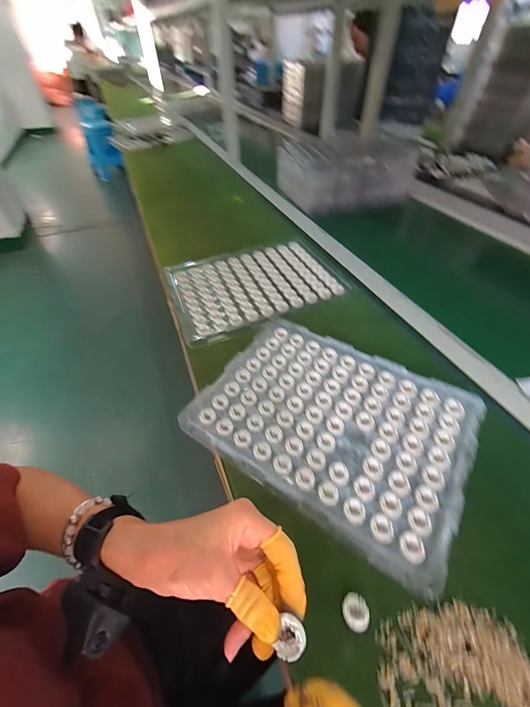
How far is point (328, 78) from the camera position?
1.16m

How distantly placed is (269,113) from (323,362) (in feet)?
7.39

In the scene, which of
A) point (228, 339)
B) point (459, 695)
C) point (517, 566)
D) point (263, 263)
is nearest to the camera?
point (459, 695)

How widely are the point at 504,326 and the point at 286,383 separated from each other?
2.869 ft

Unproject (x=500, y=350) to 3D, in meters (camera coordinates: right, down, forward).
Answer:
(0.750, -0.010, 0.947)

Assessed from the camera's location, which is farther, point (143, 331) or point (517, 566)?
point (143, 331)

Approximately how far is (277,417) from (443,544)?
0.23 meters

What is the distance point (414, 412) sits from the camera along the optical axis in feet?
1.34

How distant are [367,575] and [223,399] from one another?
26.3 cm

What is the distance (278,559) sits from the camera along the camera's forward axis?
0.713 ft

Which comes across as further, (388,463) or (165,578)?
(388,463)

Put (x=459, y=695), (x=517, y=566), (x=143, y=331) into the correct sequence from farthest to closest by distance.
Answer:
(x=143, y=331), (x=517, y=566), (x=459, y=695)

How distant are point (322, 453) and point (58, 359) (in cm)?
157.9

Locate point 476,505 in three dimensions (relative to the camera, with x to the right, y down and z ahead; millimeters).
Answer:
(253, 181, 355)

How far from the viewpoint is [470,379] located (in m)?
0.46

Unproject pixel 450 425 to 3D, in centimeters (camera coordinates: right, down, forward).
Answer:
(24.5, 9.5, 39.2)

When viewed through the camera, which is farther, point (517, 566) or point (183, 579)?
point (517, 566)

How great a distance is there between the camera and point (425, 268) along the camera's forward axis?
1365 millimetres

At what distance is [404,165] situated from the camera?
0.86 m

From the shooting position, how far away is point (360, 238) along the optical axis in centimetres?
101.3

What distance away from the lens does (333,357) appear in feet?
1.58

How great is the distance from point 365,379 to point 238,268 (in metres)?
0.38

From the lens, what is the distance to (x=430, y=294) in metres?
1.11
